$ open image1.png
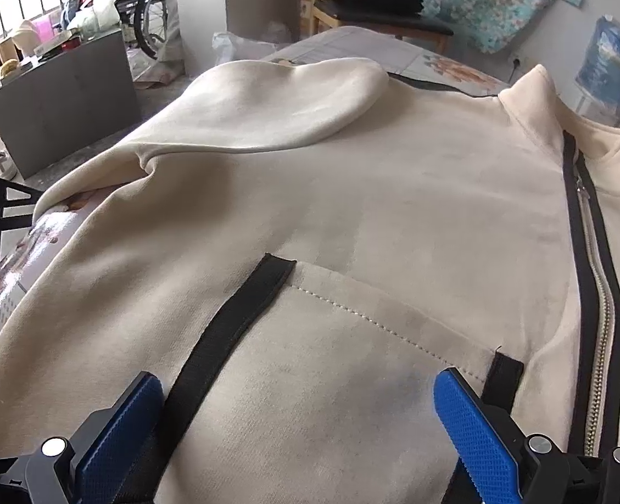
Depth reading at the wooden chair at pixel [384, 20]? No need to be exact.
85 centimetres
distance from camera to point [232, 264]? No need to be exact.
13 centimetres
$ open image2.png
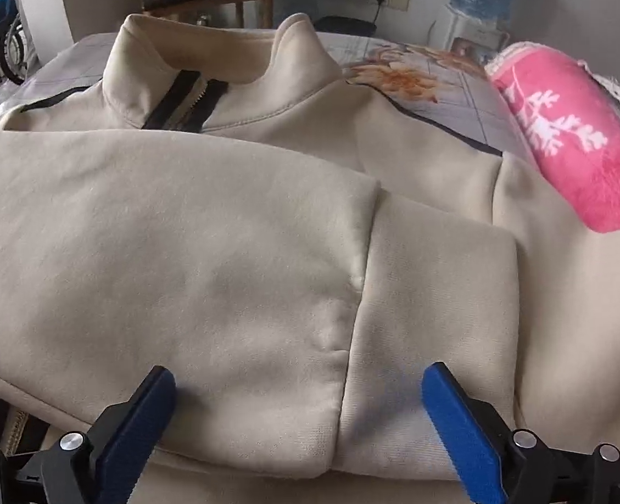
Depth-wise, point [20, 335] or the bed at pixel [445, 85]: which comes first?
point [20, 335]
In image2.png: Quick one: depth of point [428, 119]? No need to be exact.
20 centimetres
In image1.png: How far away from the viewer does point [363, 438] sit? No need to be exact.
9 centimetres
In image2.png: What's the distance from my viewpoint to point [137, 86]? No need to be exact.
18 centimetres
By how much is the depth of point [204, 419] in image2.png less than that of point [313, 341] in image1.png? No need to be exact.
2 centimetres
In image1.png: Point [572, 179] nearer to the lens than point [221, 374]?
no
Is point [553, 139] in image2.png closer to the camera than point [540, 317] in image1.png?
no
